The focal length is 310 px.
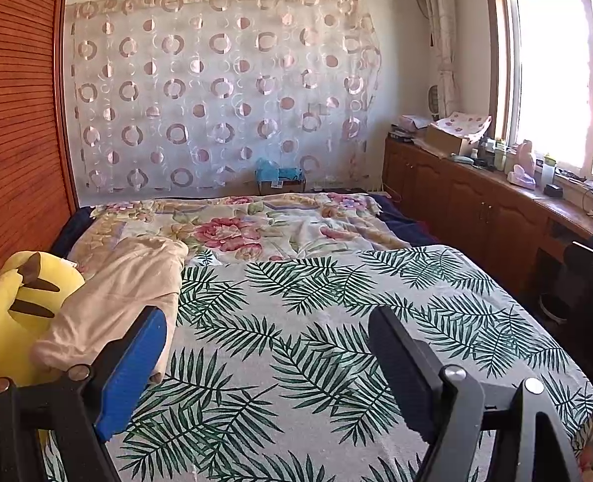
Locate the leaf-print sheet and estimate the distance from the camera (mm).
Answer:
(299, 345), 352 mm

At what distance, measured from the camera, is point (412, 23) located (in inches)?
73.46

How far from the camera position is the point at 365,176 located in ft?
7.65

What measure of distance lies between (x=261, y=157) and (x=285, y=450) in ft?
6.63

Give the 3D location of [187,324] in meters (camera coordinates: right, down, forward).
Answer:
(-0.140, 0.109, 0.369)

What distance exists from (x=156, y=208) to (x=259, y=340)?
1148 mm

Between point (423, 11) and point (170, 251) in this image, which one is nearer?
point (170, 251)

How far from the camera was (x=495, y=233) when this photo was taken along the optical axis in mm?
1345

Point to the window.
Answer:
[581,82]

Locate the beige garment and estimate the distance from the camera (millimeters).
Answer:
(121, 296), 343 millimeters

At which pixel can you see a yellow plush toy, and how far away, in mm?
(11, 321), 327 mm

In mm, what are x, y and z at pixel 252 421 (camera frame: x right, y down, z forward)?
(-38, 174, 257)

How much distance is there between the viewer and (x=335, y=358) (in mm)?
334

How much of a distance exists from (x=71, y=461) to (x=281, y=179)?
6.757 ft

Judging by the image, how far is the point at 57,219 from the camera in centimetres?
89.5

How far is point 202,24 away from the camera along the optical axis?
156.3 centimetres

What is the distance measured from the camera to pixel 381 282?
476 mm

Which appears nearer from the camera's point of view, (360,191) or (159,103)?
(159,103)

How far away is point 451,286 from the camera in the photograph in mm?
469

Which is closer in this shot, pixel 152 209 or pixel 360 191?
pixel 152 209

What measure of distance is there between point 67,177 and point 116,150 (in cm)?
94.1
